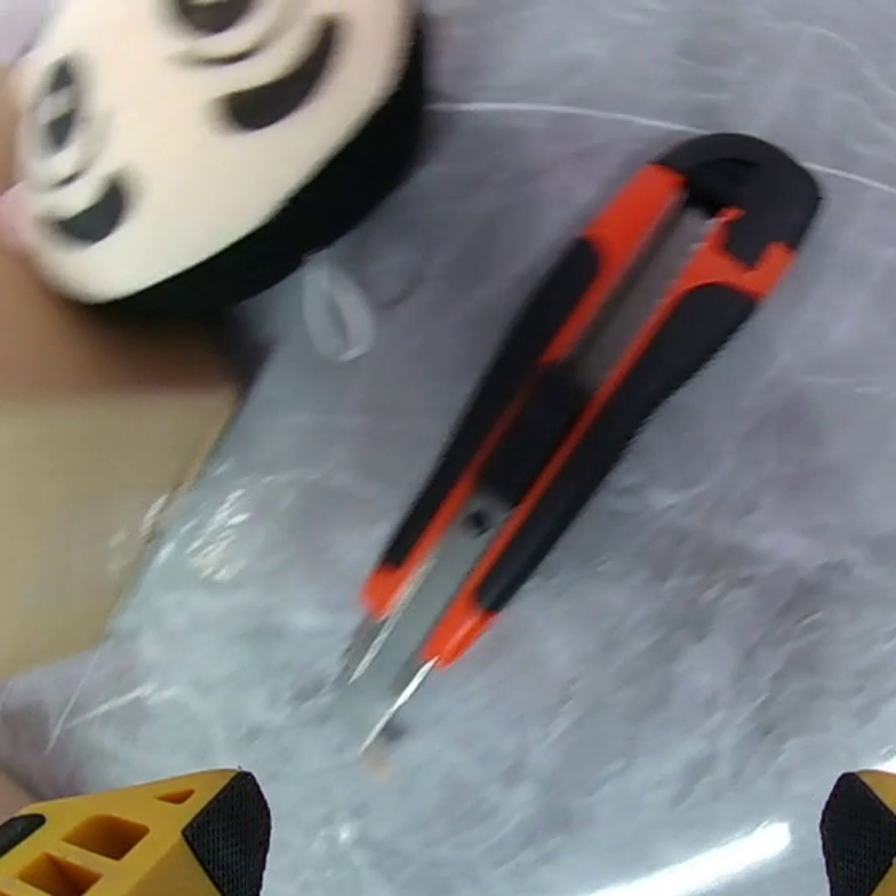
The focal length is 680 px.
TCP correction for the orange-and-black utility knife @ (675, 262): Right 1.1 inches / up 2.5 inches.
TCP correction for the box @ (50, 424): Left 4.2 inches / up 1.8 inches.
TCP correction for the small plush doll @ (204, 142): Left 2.5 inches / up 3.7 inches.
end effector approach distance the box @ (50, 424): 1.9 inches.
